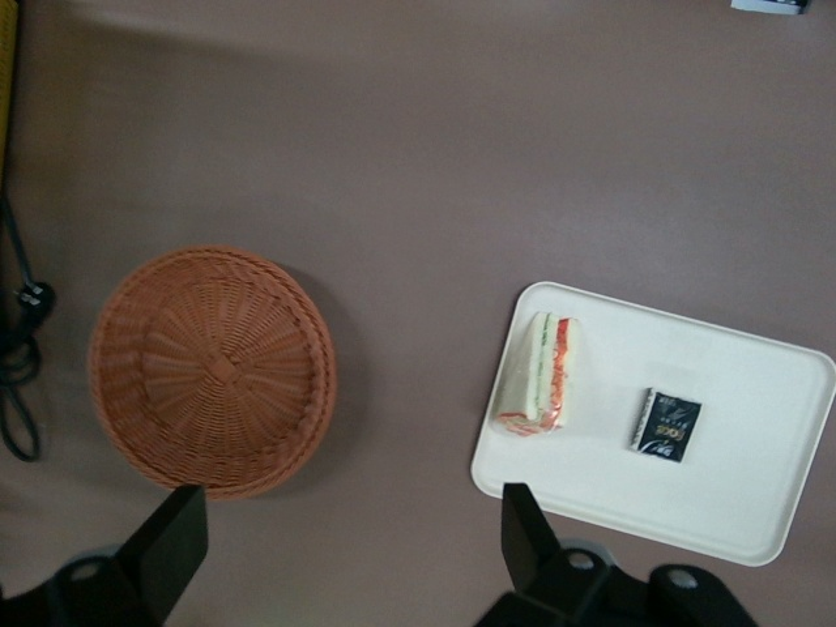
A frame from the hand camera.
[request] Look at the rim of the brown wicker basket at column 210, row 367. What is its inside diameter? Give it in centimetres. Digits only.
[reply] 27.6
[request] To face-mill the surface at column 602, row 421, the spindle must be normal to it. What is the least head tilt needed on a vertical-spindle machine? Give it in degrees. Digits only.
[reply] 0
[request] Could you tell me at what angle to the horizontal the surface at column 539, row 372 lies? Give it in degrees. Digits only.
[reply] 43
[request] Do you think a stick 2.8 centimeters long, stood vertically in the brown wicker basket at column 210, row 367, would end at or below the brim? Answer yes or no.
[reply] Yes.
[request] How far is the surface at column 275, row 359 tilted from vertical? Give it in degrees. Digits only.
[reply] 89
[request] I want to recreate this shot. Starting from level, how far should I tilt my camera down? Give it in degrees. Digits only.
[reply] 84
